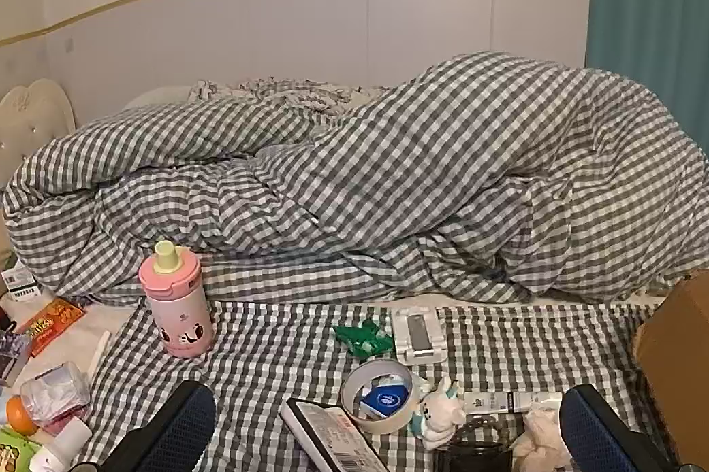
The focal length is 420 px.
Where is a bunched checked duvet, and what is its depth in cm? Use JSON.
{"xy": [376, 182], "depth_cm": 53.2}
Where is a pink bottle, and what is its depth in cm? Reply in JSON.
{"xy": [176, 301], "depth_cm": 47.7}
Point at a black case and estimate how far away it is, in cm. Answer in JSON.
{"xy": [471, 464], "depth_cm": 35.4}
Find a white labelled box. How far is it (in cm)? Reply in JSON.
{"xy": [338, 451], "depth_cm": 35.3}
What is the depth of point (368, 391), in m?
0.474
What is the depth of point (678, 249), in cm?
54.6
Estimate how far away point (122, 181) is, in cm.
56.2
